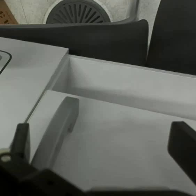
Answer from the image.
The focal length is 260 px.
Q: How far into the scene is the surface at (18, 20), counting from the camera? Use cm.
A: Depth: 88.5 cm.
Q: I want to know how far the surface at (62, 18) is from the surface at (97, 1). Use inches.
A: Close to 4.8 in.
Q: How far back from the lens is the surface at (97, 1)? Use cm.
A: 81.3 cm or so.
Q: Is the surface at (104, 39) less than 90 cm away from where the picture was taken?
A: yes
